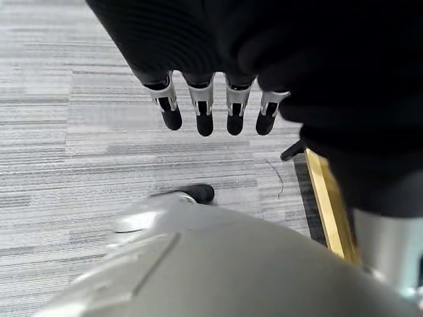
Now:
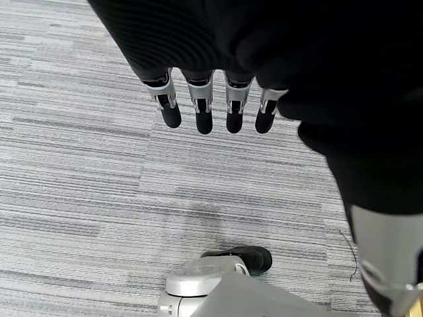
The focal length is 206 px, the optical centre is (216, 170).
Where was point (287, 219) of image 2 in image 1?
[220, 158]
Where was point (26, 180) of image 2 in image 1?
out of view
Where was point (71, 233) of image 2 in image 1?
[1, 206]
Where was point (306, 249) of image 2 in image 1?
[239, 180]
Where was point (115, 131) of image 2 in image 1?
[30, 100]
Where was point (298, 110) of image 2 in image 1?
on the gripper
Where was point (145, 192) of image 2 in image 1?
[73, 156]
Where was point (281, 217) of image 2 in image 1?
[215, 158]
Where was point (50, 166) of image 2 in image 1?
out of view
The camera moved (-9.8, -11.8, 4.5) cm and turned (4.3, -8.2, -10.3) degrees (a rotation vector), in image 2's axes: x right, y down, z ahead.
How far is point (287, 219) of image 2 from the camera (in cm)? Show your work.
Match in image 1: (220, 158)
Lens distortion: small
Without the rotation = (220, 158) rotated by (-4.3, 8.2, 10.3) degrees = (250, 177)
Shift in y = 177 - 219 = -42 px
Pixels from centre = 177 - 170 = 7 px
Depth = (focal length * move down - pixels from centre * move ahead) / shift = (206 * (-11.8) - 7 * 4.5) / (-42) = (-2430.8 - 31.5) / (-42) = -2462.3 / (-42) = 58.6 cm
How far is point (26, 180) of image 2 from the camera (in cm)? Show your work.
Match in image 1: out of view, so can't triangulate
Depth: about 55.8 cm
